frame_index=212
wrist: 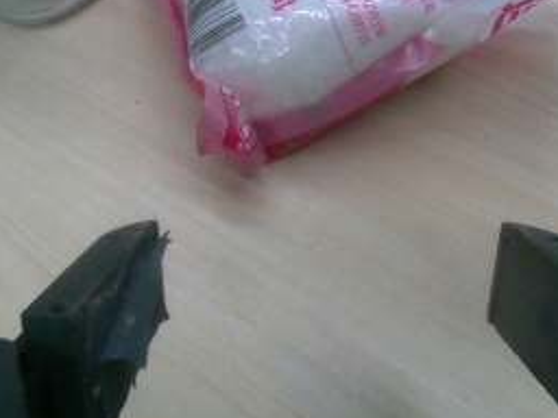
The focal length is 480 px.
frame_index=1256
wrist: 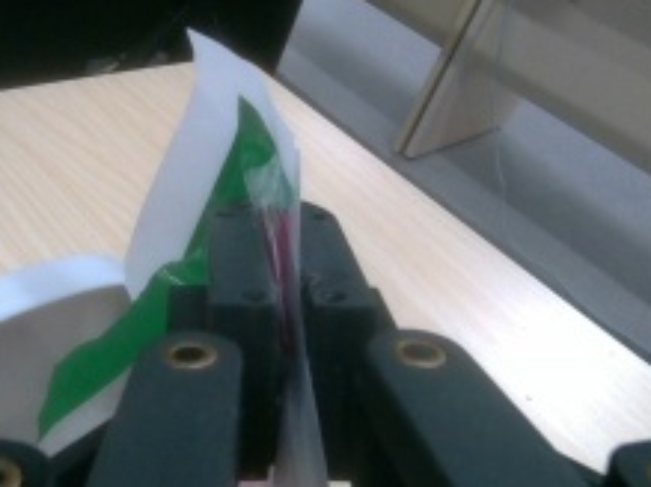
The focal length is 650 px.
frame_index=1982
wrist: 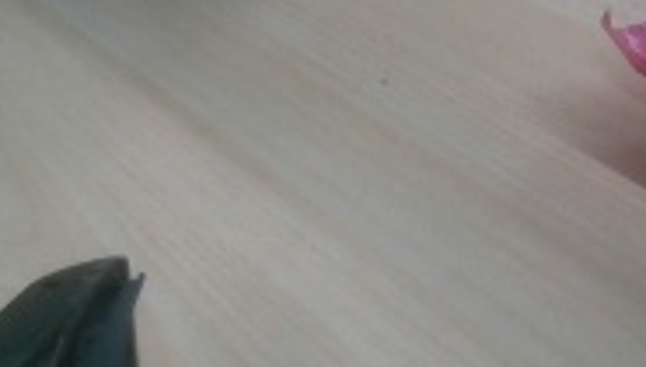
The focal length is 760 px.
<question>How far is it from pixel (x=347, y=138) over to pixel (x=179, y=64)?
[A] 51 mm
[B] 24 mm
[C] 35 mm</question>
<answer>A</answer>
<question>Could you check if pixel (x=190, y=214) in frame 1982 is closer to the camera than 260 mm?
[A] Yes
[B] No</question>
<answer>A</answer>
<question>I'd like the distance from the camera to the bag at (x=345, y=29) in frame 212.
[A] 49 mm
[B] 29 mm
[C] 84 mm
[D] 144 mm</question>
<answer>D</answer>
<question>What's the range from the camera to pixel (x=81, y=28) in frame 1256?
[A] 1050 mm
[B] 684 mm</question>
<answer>A</answer>
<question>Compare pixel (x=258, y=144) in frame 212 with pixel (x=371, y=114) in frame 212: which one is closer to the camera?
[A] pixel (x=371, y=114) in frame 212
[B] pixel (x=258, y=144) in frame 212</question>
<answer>B</answer>
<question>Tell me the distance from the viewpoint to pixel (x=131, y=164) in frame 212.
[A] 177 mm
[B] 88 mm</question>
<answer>A</answer>
